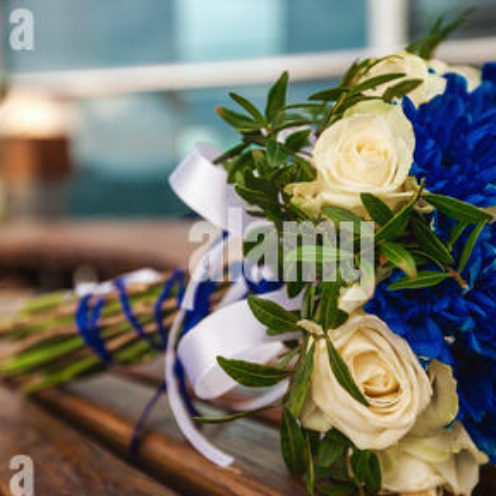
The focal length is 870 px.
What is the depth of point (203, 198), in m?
0.453
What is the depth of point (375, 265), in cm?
39.1
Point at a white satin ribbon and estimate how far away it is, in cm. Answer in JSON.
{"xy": [227, 318], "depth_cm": 43.4}
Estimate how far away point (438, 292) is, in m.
0.386
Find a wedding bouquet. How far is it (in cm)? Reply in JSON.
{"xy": [395, 275], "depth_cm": 38.5}
